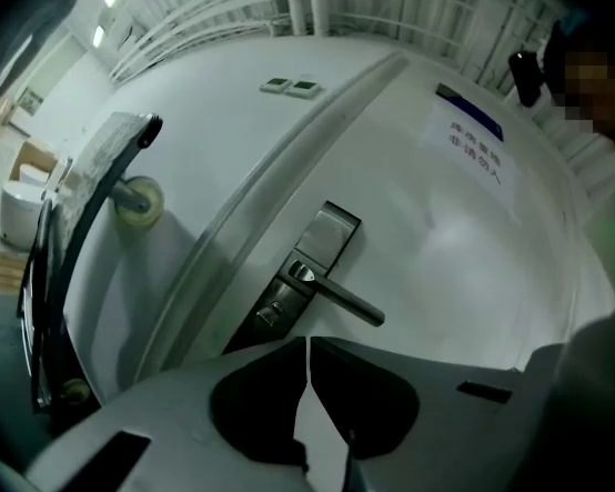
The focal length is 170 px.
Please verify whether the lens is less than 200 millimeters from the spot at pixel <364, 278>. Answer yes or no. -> no
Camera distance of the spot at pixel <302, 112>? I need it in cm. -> It's 35.8 centimeters away.
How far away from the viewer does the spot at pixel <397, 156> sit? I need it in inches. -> The camera is 11.7 inches from the spot at pixel <397, 156>.
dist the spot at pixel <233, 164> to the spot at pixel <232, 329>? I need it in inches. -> About 13.1 inches.
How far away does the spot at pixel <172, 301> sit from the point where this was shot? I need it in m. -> 0.263 meters from the camera.
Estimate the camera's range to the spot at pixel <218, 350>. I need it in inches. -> About 9.2 inches.
